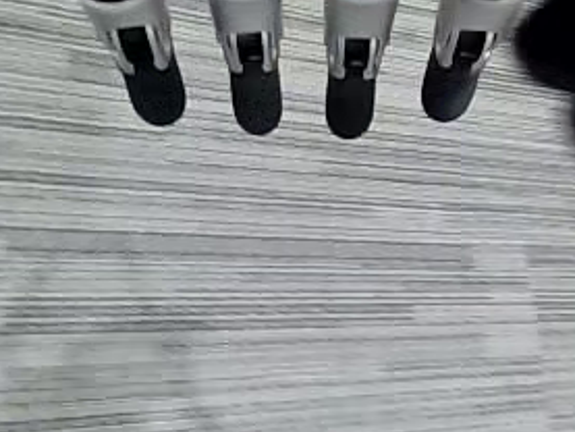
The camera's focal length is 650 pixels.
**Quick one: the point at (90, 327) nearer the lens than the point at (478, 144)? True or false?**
true

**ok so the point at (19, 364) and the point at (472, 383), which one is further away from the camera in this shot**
the point at (472, 383)

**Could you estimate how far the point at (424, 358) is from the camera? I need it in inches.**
28.9 in

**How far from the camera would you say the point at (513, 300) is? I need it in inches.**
31.6 in

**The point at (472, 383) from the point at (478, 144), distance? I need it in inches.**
12.2 in

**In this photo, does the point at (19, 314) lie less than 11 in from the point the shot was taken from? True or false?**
false

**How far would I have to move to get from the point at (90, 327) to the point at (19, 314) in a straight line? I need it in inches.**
2.4 in

